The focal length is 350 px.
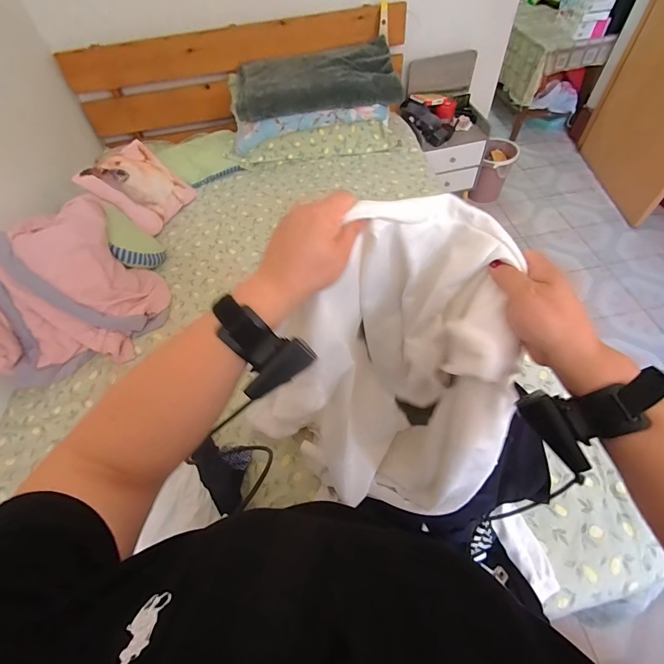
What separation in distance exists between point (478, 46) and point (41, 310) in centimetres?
228.4

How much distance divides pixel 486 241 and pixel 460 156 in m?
1.718

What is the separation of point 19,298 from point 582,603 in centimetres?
143.5

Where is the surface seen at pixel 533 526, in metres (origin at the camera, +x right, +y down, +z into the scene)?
(0.405, 0.391, 0.700)

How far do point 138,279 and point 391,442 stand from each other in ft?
2.978

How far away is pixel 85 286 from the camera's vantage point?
3.114ft

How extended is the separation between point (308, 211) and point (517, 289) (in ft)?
0.648

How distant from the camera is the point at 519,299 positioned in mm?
309

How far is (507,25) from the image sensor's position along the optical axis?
1.683 meters

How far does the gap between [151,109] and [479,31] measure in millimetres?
1691

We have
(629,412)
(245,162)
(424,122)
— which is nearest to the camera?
(629,412)

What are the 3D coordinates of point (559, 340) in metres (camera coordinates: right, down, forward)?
(0.189, 0.007, 0.289)

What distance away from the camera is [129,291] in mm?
1038

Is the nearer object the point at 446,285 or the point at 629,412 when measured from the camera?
the point at 629,412

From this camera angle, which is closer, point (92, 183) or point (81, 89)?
point (92, 183)

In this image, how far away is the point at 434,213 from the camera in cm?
35.2

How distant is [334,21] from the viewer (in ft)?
4.817

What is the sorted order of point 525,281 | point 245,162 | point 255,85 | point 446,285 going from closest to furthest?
point 525,281, point 446,285, point 255,85, point 245,162

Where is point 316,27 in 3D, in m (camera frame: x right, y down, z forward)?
(-0.065, -1.289, 1.475)

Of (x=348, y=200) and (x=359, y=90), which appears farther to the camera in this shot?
(x=359, y=90)

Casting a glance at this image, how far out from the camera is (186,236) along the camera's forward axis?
4.275ft

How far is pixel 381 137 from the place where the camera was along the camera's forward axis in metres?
1.479

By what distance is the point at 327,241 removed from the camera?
11.86 inches
